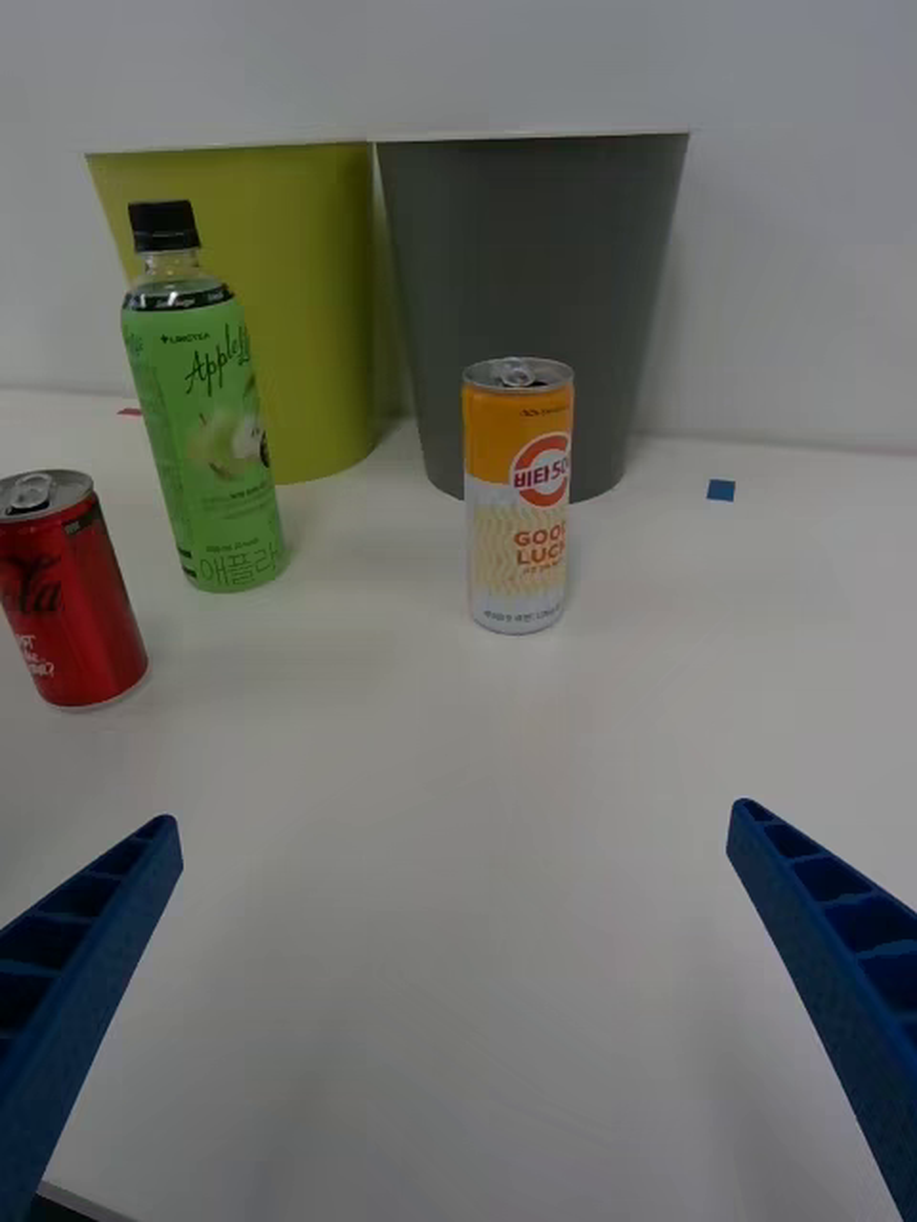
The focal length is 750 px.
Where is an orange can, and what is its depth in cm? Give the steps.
Pixel: (518, 497)
Edge pixels: (517, 359), (517, 632)
Apparent size = 632 - 359 = 273 px
True size ≈ 13.8 cm
Distance from the camera = focal length · true size / apparent size = 750 · 13.8 / 273 = 37.9 cm
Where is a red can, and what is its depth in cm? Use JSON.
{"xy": [67, 589], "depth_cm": 32.7}
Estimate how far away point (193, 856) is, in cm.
28.7
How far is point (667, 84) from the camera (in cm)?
51.5
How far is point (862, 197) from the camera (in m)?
0.519
